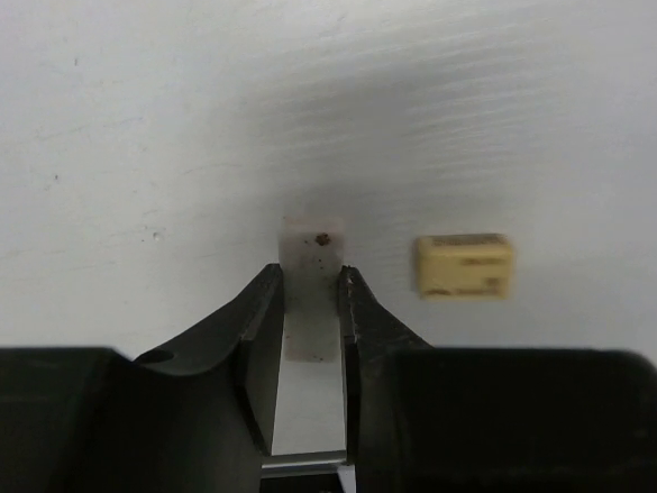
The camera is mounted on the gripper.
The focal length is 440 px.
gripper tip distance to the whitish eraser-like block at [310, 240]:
1.5cm.
